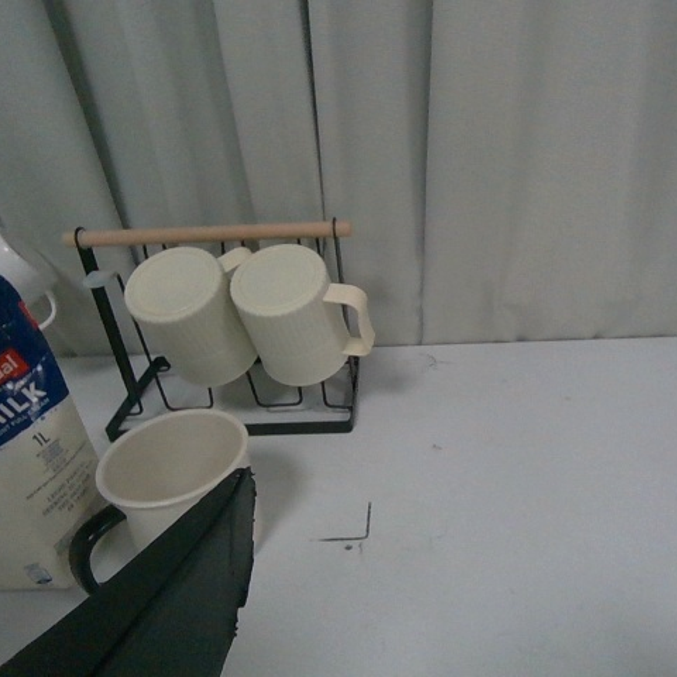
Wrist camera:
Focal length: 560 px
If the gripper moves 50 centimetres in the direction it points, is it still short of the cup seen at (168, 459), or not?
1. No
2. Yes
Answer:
1
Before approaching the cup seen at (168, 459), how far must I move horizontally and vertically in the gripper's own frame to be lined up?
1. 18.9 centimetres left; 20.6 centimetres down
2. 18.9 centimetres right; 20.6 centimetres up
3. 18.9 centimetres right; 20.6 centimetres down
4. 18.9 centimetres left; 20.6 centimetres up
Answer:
1
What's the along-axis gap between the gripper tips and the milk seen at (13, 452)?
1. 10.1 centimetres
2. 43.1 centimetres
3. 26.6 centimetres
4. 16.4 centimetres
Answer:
4
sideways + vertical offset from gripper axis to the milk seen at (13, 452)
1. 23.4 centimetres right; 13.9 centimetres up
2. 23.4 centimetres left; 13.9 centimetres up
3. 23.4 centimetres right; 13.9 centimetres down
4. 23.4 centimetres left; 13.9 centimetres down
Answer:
4
